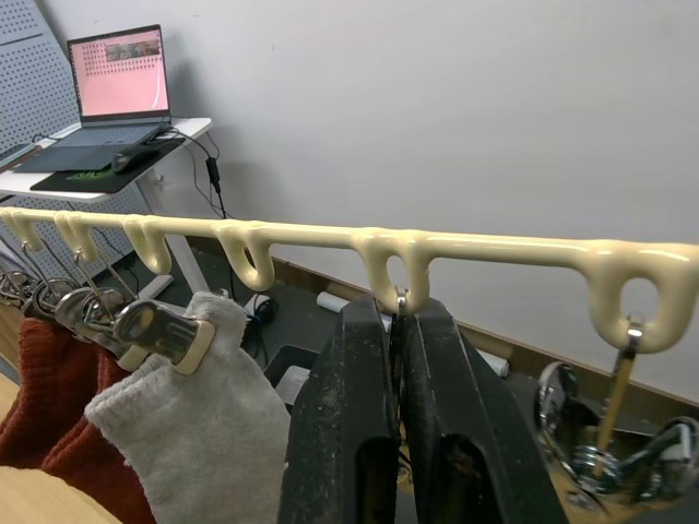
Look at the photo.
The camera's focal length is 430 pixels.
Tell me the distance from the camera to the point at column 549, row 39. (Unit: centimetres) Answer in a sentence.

Seen from the camera, the point at column 549, row 39 lies at a depth of 66.3cm.

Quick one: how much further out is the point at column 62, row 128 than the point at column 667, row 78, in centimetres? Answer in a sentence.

From the camera, the point at column 62, row 128 is more distant than the point at column 667, row 78 by 71.6cm.

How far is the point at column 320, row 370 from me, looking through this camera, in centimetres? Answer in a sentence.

The z-distance from the camera to the point at column 320, row 370 is 7.2cm.

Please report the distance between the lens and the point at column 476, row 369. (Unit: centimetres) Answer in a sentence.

The z-distance from the camera to the point at column 476, row 369 is 7.0cm.

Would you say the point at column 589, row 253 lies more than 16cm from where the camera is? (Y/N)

N

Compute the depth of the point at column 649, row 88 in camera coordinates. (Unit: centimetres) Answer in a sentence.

The distance from the camera to the point at column 649, row 88 comes out to 62.9cm.

